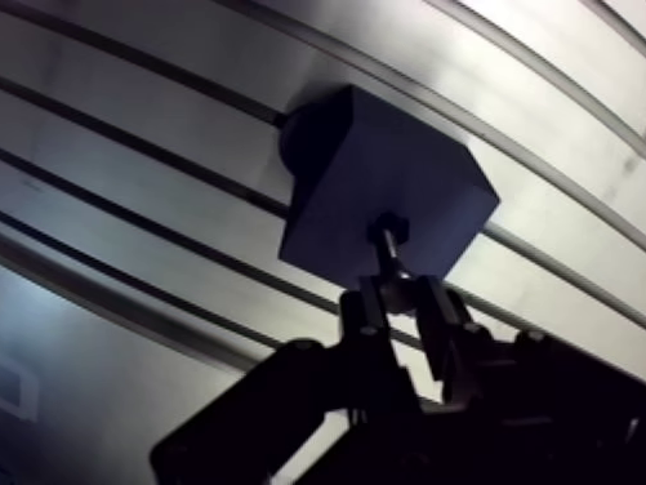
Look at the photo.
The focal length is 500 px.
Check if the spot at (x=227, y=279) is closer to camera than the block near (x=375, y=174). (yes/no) No.
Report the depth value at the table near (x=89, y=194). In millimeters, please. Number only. 298
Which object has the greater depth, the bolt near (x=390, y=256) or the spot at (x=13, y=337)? spot at (x=13, y=337)
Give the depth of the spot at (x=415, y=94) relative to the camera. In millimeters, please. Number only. 260
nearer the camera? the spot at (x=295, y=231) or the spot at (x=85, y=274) spot at (x=295, y=231)
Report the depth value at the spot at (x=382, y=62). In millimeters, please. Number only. 247
